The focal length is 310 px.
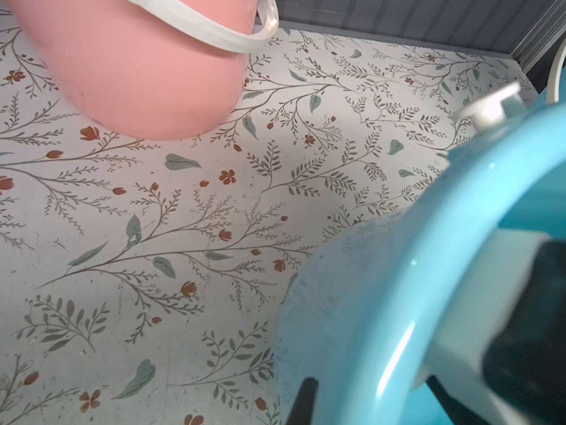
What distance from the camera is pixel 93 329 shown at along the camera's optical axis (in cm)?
25.1

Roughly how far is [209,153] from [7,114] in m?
0.17

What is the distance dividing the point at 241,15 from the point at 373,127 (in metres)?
0.22

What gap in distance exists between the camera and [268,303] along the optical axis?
0.28 m

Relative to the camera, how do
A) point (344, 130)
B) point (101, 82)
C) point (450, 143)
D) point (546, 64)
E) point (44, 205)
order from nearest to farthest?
point (101, 82) < point (44, 205) < point (344, 130) < point (450, 143) < point (546, 64)

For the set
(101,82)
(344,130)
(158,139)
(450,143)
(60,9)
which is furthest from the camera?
(450,143)

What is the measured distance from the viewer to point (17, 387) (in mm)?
230

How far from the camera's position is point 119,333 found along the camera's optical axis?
9.93 inches

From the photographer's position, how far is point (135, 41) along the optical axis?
8.82 inches

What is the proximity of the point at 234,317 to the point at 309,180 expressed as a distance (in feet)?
0.51

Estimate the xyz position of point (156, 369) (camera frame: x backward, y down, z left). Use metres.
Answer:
(-0.244, 0.106, 0.088)

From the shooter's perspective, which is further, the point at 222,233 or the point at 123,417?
the point at 222,233

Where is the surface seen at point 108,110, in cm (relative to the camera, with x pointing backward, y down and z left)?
(-29.1, -8.0, 14.2)

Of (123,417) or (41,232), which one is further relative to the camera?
(41,232)

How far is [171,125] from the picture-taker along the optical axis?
0.31m

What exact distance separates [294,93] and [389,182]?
16.0cm

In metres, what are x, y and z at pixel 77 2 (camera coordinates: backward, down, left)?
(-0.201, -0.111, 0.114)

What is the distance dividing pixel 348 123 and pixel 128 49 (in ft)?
0.83

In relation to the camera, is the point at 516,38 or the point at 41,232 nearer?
the point at 41,232

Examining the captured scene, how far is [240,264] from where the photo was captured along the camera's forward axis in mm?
290

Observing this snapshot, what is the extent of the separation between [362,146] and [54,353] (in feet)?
1.10

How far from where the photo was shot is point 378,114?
1.367 feet

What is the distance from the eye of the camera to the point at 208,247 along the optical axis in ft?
0.96
